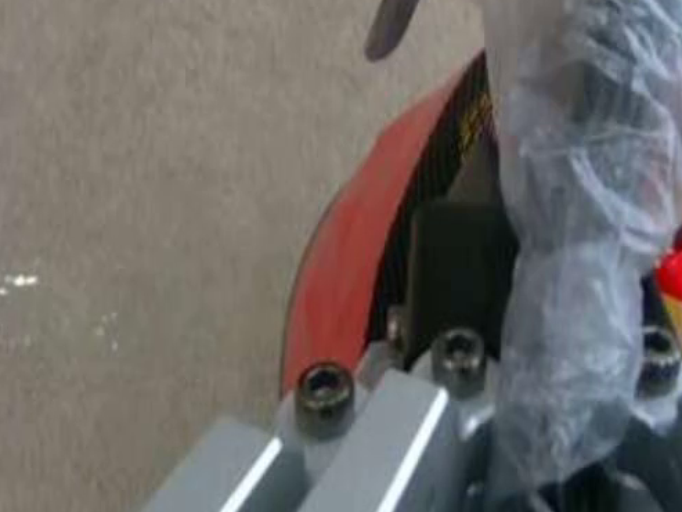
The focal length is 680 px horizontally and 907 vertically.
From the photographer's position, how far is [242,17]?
1.802 ft

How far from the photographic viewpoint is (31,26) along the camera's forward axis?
0.485m

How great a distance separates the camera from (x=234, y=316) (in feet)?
1.573

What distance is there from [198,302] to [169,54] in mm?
145

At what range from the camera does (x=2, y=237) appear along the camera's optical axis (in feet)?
1.455

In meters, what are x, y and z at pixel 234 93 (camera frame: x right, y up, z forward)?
(-0.078, 0.094, 0.527)

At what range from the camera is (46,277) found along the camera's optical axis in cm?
44.6

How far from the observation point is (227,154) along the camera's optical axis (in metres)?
0.512

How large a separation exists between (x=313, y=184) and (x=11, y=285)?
0.668 ft

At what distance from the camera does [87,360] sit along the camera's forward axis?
44.2 cm

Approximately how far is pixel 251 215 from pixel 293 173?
1.75 inches

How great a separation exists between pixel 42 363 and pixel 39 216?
0.070 m

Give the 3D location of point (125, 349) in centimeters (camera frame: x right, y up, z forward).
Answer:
(-13.1, -4.2, 45.0)

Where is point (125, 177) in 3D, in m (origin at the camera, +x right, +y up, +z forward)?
(-0.141, 0.041, 0.479)

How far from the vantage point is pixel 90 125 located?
1.577 feet

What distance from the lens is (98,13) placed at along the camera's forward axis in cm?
50.6
